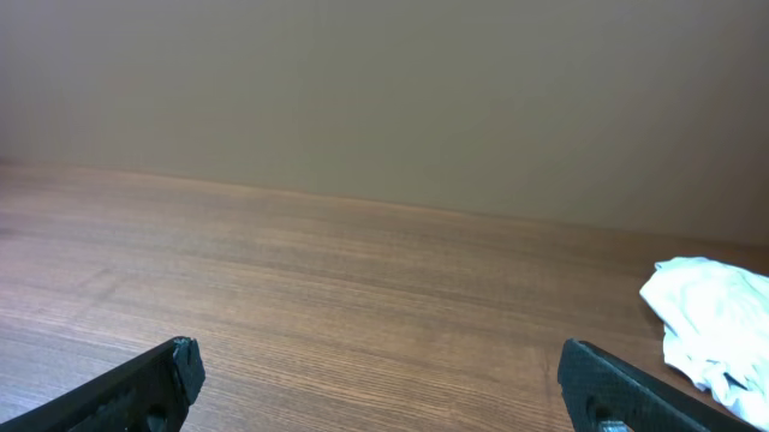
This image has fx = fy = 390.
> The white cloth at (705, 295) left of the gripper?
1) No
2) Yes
1
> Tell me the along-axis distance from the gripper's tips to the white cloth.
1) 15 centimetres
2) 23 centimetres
2
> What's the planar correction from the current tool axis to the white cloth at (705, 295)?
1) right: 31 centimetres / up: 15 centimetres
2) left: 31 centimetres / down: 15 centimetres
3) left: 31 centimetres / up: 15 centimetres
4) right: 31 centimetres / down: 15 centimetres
4
